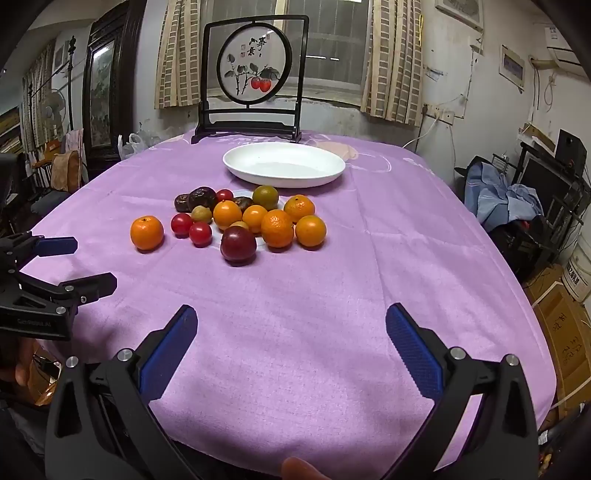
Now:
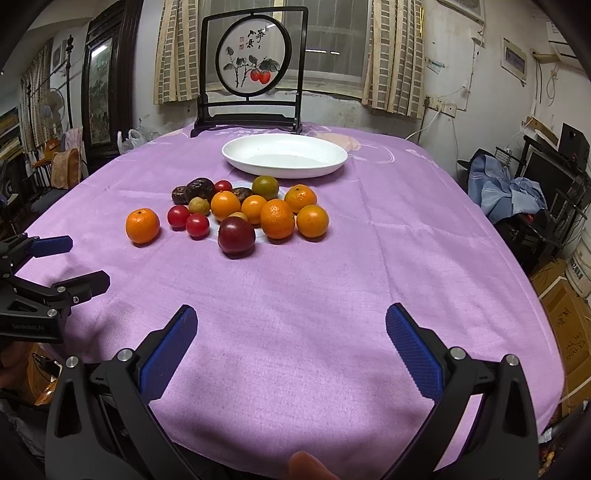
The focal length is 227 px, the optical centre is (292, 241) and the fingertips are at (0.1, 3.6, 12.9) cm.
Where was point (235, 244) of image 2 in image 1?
[238, 252]
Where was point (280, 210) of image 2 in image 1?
[280, 220]
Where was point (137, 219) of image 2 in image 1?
[142, 226]
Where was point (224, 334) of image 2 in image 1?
[228, 338]
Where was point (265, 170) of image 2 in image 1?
[265, 179]
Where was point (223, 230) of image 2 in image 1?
[226, 239]
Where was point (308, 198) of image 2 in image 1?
[307, 208]
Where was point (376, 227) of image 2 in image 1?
[373, 237]
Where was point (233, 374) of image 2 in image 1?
[237, 375]
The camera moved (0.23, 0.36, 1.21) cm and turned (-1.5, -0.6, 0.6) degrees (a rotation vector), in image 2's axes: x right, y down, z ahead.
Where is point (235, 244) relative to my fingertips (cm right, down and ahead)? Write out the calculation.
In image 1: (238, 252)
Lens distortion: small
Without the rotation = (238, 252) rotated by (1.5, 0.6, -0.6) degrees = (241, 247)
Shift in x = 241 - 235 = 6 px, too small to triangulate
Depth: about 21.4 cm
Right of the camera = (x - centre x) * depth / focal length = (235 - 292) * 21.4 / 227 = -5.4 cm
Down from the camera = (y - centre y) * depth / focal length = (244 - 241) * 21.4 / 227 = 0.3 cm
Offset = (right, down, depth) - fingertips = (-5.4, 0.3, 21.4) - (0.1, 3.6, 12.9) = (-5.5, -3.3, 8.5) cm
Would closing now pinch that exact spot? no
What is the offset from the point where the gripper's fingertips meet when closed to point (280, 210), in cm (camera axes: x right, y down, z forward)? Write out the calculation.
In image 1: (280, 220)
Lens distortion: small
Without the rotation = (280, 220) rotated by (1.5, 0.6, -0.6) degrees = (282, 214)
Shift in y = 214 - 210 = 4 px, too small to triangulate
Depth: about 23.9 cm
Right of the camera = (x - centre x) * depth / focal length = (280 - 292) * 23.9 / 227 = -1.3 cm
Down from the camera = (y - centre y) * depth / focal length = (210 - 241) * 23.9 / 227 = -3.3 cm
Offset = (right, down, depth) - fingertips = (-1.3, -3.3, 23.9) - (0.1, 3.6, 12.9) = (-1.4, -6.9, 11.0) cm
Would closing now pinch that exact spot? no
